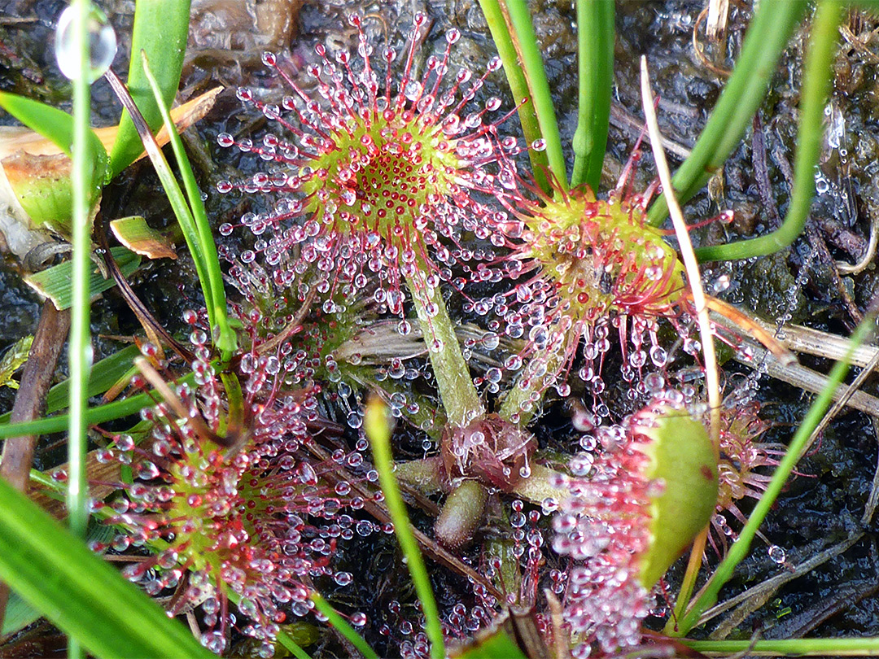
> How far from the camera would you say the round sundew leaf @ (676,486) is?
It's 5cm away.
> Guess how far the green grass blade @ (776,482) is from the lens.
Depth: 6cm.
